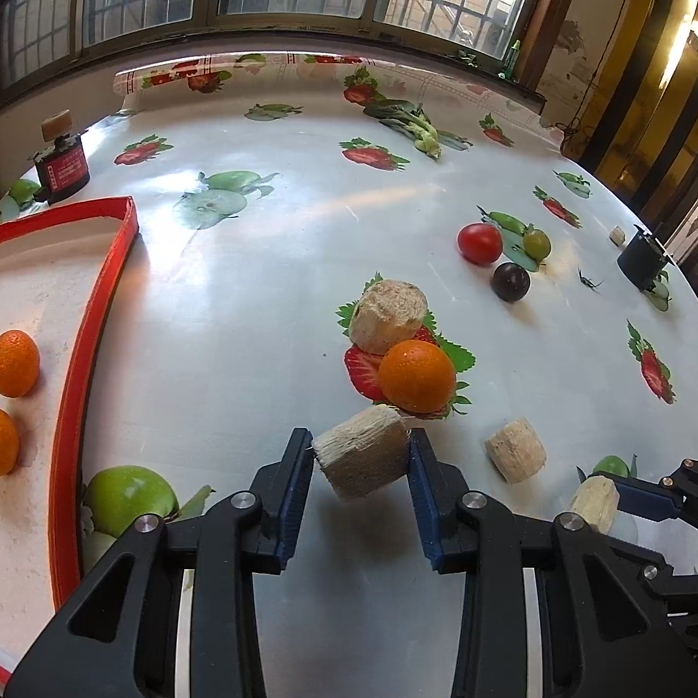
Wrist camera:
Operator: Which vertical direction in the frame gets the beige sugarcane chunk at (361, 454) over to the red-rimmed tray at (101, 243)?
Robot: up
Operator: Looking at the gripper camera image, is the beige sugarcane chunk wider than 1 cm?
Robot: Yes.
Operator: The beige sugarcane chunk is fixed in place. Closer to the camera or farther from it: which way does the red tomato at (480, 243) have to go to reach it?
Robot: closer
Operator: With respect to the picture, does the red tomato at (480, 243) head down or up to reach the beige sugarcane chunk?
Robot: down
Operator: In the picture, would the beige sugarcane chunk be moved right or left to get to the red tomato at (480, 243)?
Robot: right
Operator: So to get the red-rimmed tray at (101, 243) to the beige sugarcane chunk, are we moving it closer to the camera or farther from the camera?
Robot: closer
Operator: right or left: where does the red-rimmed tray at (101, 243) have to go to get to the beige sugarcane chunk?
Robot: right
